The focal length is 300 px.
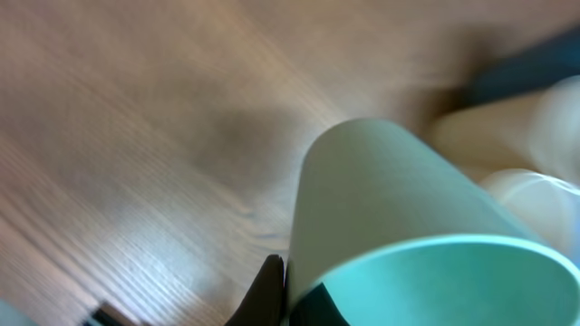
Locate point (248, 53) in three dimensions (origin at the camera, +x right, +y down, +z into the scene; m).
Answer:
(-0.051, -0.133, 0.354)

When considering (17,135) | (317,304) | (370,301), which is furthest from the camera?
(17,135)

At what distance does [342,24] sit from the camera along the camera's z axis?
14.40 inches

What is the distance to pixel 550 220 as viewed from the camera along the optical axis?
0.235 m

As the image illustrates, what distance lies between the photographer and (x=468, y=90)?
1.275 feet

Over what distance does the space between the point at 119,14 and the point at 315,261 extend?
1.266ft

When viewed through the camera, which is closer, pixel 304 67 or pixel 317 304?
pixel 317 304

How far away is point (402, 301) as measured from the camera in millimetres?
126

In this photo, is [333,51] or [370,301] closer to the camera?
[370,301]

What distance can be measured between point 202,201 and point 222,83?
0.144 m

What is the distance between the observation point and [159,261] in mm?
356

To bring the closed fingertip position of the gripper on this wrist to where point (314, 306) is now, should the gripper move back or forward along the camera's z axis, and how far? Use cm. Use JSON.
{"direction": "back", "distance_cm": 3.3}

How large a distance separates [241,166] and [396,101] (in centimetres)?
21.4

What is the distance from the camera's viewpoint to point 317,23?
1.188 feet

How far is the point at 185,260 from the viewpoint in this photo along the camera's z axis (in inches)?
14.14

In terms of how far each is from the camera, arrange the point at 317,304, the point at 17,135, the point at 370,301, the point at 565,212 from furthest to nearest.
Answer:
the point at 17,135 > the point at 565,212 > the point at 370,301 > the point at 317,304

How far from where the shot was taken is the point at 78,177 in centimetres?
34.0

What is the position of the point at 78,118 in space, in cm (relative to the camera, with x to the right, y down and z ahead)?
(-24.6, -5.3, 33.6)

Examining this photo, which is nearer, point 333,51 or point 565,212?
point 565,212

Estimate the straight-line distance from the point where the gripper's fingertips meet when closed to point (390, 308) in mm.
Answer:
60

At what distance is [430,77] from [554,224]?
0.222 metres

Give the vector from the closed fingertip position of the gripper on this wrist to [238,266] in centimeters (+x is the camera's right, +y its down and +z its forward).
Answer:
(-6.5, 9.5, 27.2)

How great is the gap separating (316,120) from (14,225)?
37.3 cm

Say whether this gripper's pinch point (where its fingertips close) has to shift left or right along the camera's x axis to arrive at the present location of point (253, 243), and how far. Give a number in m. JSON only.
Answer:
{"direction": "left", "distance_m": 0.047}

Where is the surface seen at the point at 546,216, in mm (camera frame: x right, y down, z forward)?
(208, 43, 238)

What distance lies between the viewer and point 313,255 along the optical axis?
74mm

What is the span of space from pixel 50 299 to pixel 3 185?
14.3 centimetres
